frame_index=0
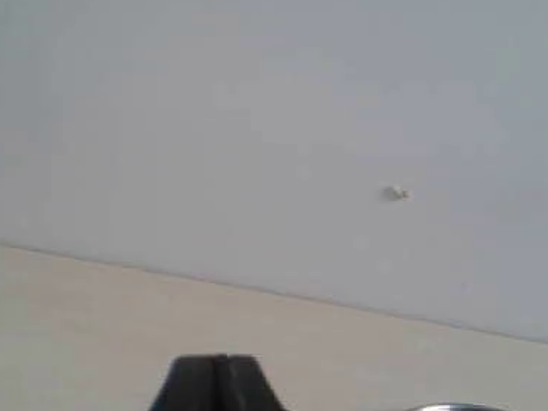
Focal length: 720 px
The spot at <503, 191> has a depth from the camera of 681 mm.
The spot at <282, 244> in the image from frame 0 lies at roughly 701 mm from the camera.
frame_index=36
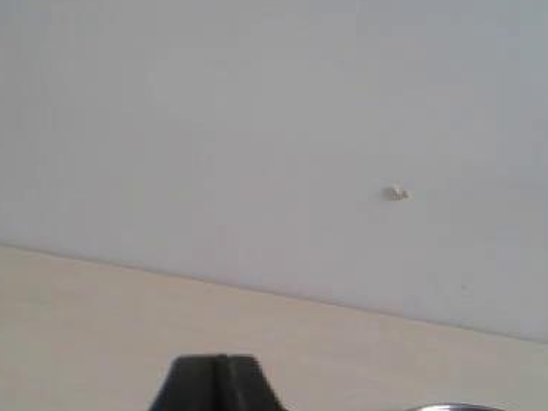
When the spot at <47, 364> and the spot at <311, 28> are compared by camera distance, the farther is the spot at <311, 28>.
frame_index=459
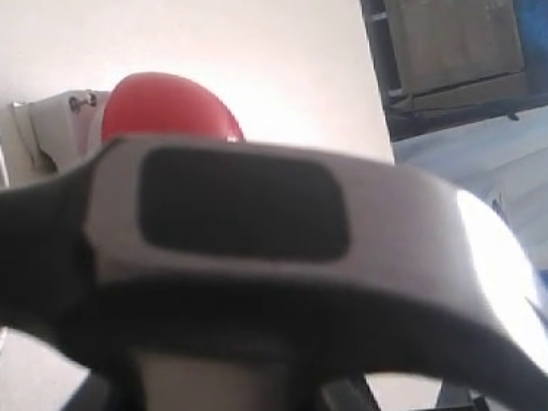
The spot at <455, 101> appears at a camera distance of 3492 mm.
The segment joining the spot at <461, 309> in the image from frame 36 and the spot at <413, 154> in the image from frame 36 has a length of 167 mm.
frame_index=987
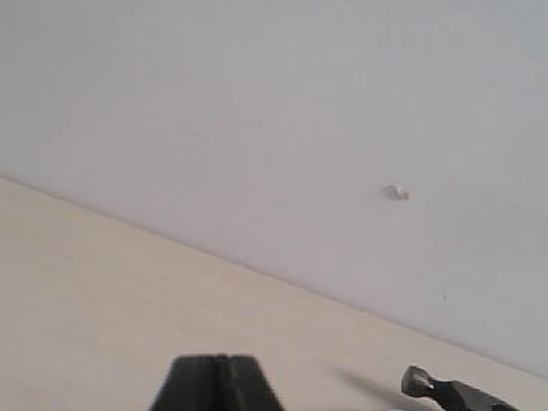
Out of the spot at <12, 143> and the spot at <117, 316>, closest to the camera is the spot at <117, 316>.
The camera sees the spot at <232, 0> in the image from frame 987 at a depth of 608 mm.
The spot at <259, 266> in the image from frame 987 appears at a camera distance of 705 mm.
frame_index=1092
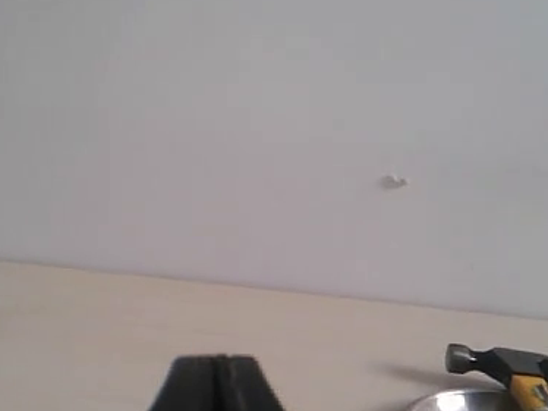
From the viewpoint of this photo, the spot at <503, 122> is 663 mm away.
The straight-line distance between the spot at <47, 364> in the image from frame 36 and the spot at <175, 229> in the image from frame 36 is 207 mm.
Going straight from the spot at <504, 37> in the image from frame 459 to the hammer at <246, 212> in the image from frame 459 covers 3559 mm.
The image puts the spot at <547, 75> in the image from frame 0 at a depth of 643 mm.
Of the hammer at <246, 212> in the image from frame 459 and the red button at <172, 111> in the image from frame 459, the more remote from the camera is the red button.
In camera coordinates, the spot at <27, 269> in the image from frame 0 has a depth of 667 mm.
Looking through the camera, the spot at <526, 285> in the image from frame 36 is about 716 mm away.
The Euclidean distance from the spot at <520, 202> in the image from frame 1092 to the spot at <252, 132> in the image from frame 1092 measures 255 mm.
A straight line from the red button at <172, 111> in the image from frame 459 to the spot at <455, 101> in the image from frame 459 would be 3340 mm long.
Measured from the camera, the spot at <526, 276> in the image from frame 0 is 713 mm away.
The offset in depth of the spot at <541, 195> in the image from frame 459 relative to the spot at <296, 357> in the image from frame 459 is 1973 mm.
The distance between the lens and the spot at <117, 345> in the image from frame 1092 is 582 mm.
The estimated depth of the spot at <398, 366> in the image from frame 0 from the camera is 634 mm.
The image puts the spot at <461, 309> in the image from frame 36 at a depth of 725 mm.
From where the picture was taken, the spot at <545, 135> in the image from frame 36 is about 663 mm away.
